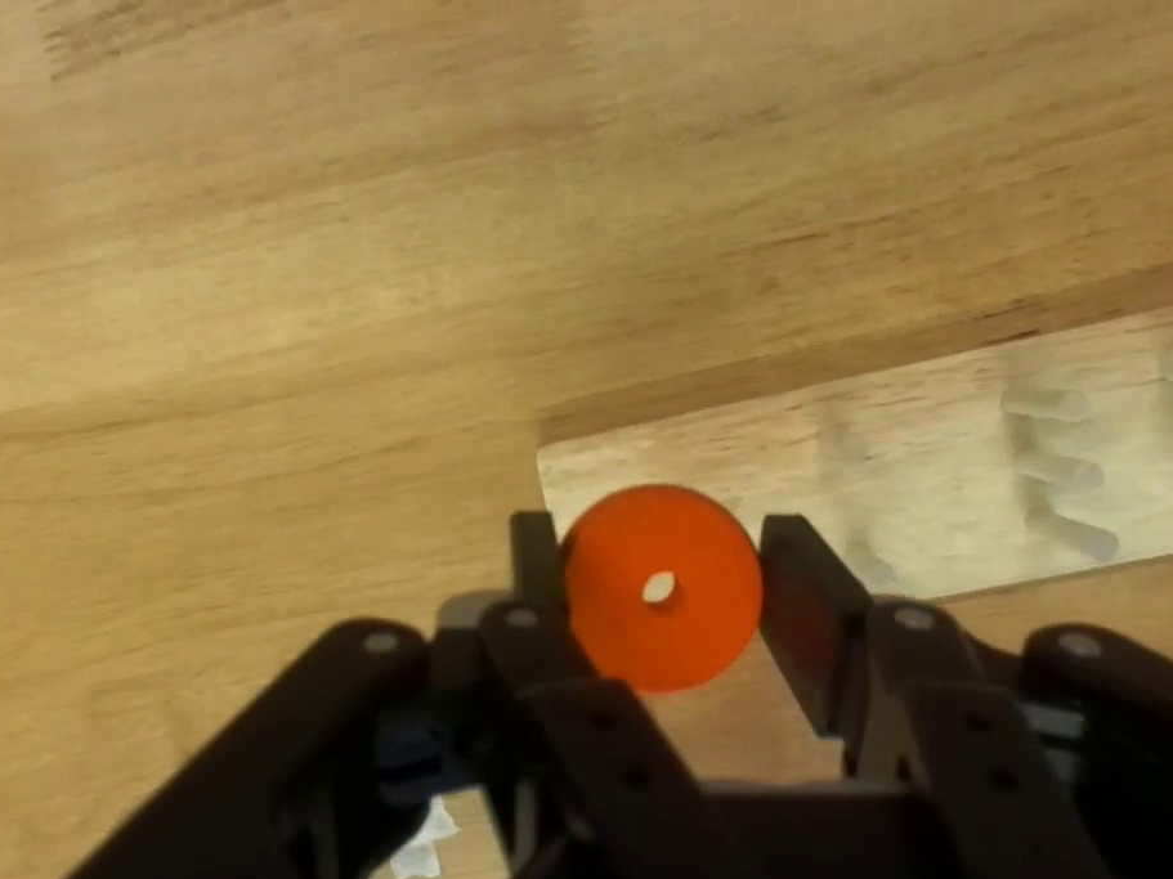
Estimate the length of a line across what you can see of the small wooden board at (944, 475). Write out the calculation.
Actual size ~ 5.4 cm
Opposite edges: (919, 362), (970, 592)
Apparent size = sqrt((970 - 919)**2 + (592 - 362)**2) = 236 px
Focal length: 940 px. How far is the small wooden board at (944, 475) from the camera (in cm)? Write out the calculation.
Distance = focal length * actual size / apparent size = 940 * 5.4 / 236 = 21.5 cm
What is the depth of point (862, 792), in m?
0.096
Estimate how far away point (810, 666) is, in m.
0.142
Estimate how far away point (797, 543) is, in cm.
15.1
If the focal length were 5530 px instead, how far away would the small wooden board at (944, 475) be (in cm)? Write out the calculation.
Distance = focal length * actual size / apparent size = 5530 * 5.4 / 236 = 126.5 cm
